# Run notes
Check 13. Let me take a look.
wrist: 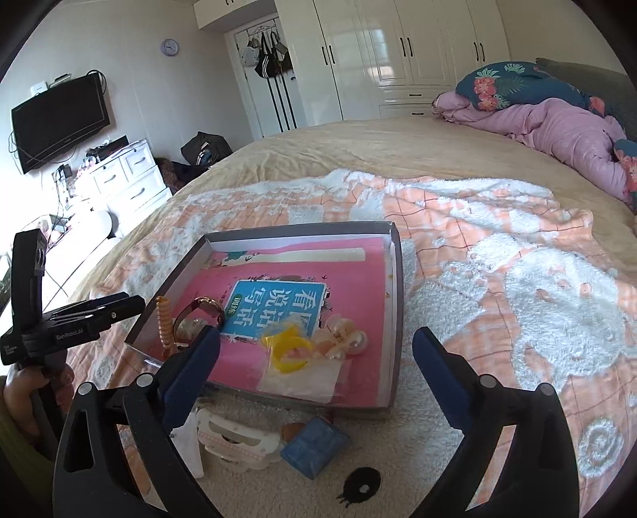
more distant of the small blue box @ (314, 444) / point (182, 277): point (182, 277)
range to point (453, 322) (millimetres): 203
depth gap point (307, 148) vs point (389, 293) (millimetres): 643
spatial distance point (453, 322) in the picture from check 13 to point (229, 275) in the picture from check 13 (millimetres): 292
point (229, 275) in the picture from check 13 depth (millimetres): 337
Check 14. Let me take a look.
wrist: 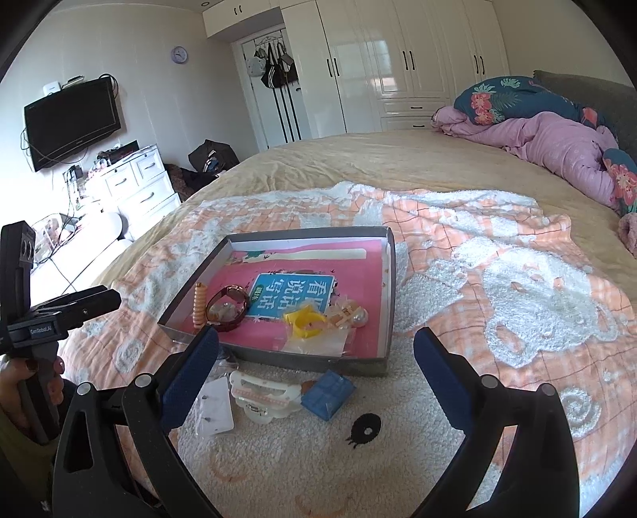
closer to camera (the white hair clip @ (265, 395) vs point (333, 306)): white hair clip @ (265, 395)
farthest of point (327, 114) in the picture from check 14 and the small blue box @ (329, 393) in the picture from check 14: point (327, 114) in the picture from check 14
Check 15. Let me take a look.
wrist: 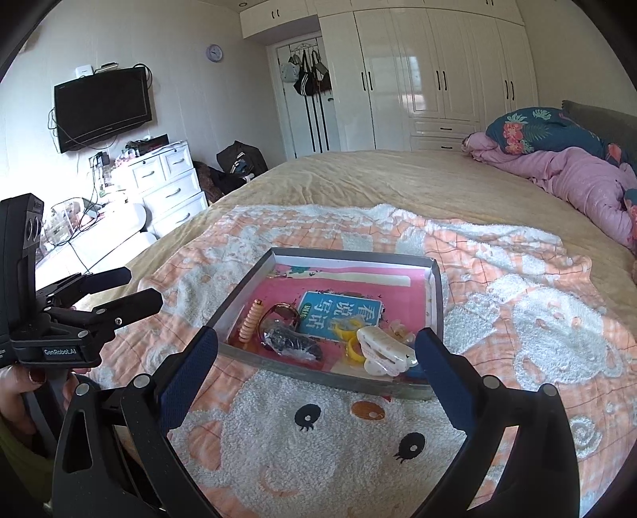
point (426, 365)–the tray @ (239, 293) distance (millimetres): 344
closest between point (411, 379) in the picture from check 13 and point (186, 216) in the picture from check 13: point (411, 379) in the picture from check 13
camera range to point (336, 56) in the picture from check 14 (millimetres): 1868
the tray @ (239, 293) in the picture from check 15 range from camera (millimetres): 389
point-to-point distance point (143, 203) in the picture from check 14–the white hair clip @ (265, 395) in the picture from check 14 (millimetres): 1648
